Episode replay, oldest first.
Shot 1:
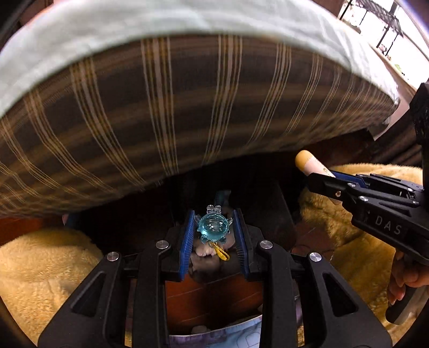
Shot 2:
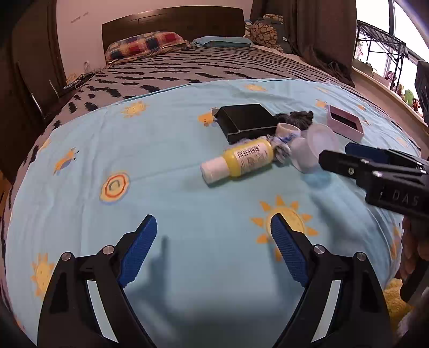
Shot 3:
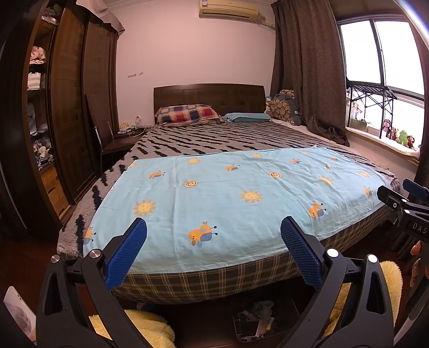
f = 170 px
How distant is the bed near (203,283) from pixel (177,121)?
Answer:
157.7 centimetres
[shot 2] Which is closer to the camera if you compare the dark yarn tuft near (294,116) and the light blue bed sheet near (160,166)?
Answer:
the light blue bed sheet
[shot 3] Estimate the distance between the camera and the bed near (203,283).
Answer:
29.5 centimetres
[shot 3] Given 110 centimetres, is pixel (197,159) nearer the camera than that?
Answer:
yes
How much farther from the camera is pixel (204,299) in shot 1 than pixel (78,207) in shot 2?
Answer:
21.2 centimetres
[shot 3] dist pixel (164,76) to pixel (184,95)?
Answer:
38.6 centimetres
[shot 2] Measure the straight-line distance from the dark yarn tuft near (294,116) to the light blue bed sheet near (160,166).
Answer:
21.0 centimetres
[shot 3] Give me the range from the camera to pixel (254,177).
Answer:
54.9 centimetres
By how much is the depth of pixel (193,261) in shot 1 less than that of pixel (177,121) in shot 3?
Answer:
124.8 centimetres
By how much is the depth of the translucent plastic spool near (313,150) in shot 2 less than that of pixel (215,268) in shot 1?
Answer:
23.4 centimetres
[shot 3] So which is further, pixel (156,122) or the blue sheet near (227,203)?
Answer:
pixel (156,122)
